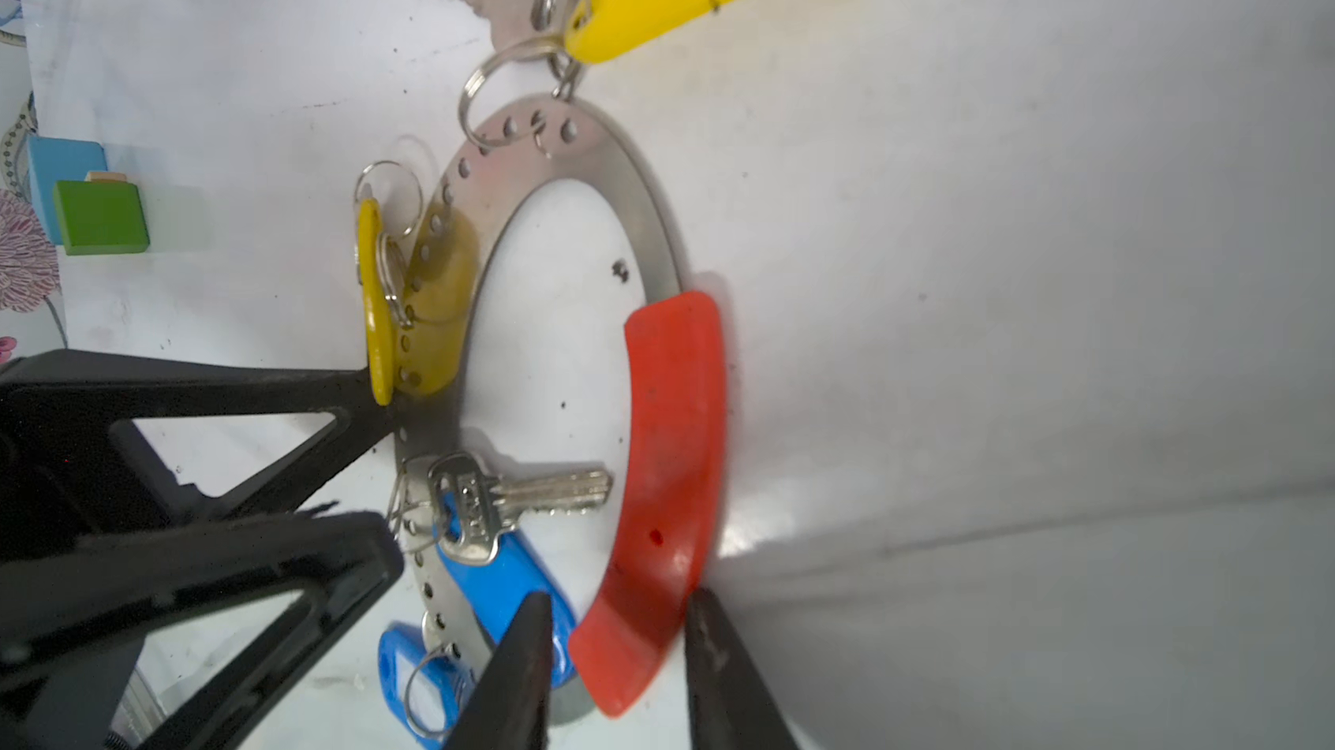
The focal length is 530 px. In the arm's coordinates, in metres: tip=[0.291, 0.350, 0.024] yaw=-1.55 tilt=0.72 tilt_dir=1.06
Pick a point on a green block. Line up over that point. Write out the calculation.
Green block: at (99, 209)
Spot straight below the gripper: (630, 596)
Error right in the image ≈ -0.301 m
Error up in the image ≈ 0.077 m
Image right, in the arm's axes = (cos(yaw), sin(yaw)) = (cos(-1.55), sin(-1.55)) = (0.021, -1.000)
Image up, in the arm's axes = (-sin(yaw), cos(yaw)) = (1.000, 0.021)
Move = error right × image right + error up × image up = -0.301 × (0.021, -1.000) + 0.077 × (1.000, 0.021) = (0.071, 0.303) m
Goal = tip + move = (0.291, 0.350) + (0.071, 0.303) = (0.362, 0.653) m
Distance to move = √(0.071² + 0.303²) = 0.311 m
Lined up before moving (within 0.02 m)? 0.311 ≥ 0.02, so no
